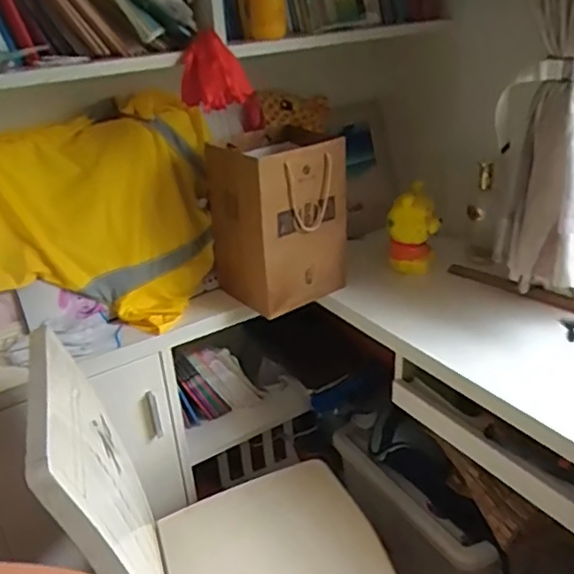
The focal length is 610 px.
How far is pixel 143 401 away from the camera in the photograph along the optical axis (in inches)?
50.25

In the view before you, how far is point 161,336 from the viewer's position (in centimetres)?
125.1

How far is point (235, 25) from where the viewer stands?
1.187 metres

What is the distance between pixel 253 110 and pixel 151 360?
627 millimetres

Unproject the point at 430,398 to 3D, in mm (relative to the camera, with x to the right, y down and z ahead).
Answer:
(286, 223, 1217)

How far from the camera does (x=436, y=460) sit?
4.693 feet

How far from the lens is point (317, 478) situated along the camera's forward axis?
4.536ft

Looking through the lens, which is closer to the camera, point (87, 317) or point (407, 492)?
point (87, 317)

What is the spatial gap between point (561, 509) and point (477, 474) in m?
0.309

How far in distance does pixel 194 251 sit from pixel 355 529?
0.720 m

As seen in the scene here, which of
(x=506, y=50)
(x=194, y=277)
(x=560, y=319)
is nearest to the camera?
(x=560, y=319)

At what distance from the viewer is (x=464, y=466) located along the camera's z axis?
1.349m

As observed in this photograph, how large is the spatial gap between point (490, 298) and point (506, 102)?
41.2 centimetres

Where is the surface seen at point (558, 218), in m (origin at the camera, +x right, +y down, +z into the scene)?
(0.487, -0.123, 1.091)

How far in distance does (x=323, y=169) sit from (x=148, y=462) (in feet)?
2.415

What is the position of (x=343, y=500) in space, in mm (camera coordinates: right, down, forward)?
(128, 483, 1378)

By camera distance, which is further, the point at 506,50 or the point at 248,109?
the point at 506,50

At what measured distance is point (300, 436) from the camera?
5.685 feet

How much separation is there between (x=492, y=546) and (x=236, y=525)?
55.0 centimetres

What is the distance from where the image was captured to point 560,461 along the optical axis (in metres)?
0.974

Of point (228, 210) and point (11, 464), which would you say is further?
point (228, 210)

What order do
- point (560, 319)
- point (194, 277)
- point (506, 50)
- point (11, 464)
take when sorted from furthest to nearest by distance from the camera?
point (506, 50)
point (194, 277)
point (560, 319)
point (11, 464)

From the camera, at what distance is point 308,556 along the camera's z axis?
1.363 meters
